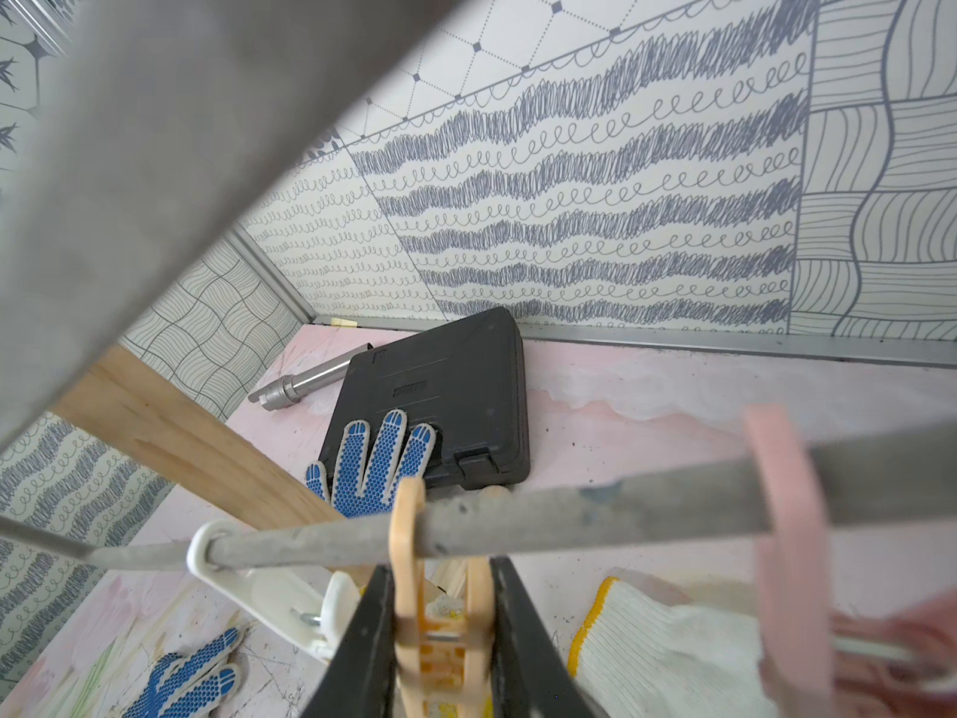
What side-to-side motion aligns the claw with the blue-dotted glove near [357, 497]?
A) left: 8.2 cm B) right: 8.2 cm
A) left: 8.2 cm
Depth reading at the blue-dotted glove near [357, 497]?
A) 39.8 cm B) 11.0 cm C) 20.9 cm
A) 39.8 cm
